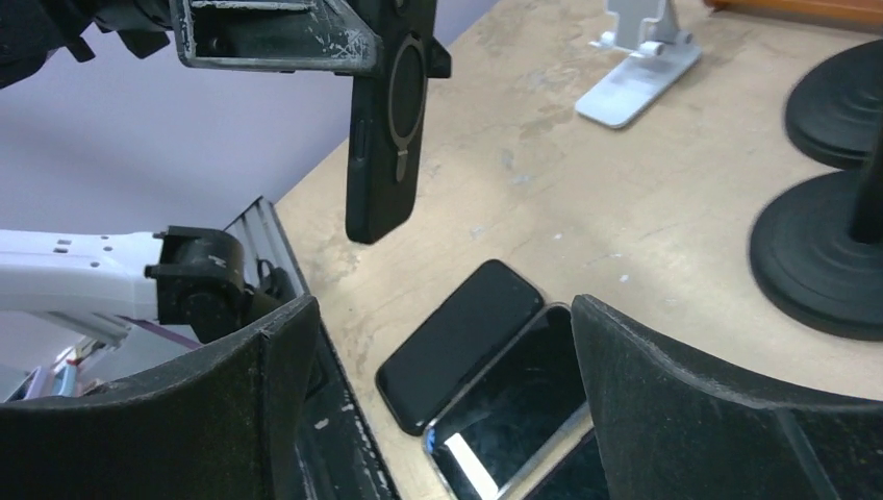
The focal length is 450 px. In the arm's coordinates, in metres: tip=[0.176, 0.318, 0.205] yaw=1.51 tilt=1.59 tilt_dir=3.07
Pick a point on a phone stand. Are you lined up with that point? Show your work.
Phone stand: at (835, 99)
Going straight down, the gripper lands at: (602, 456)
Gap right in the picture ≈ 0.211 m
Gap up in the picture ≈ 0.197 m
Picture right, in the arm's axes = (cos(yaw), sin(yaw)) = (cos(1.51), sin(1.51)) = (0.061, 0.998)
Picture up, in the arm's axes = (-sin(yaw), cos(yaw)) = (-0.998, 0.061)
Move = gap right × picture right + gap up × picture up = 0.211 × (0.061, 0.998) + 0.197 × (-0.998, 0.061) = (-0.184, 0.223) m
Target = tip + move = (0.176, 0.318) + (-0.184, 0.223) = (-0.008, 0.541) m
Length of the move = √((-0.184)² + 0.223²) = 0.289 m
Lined up (within 0.02 m)? 0.289 ≥ 0.02, so no
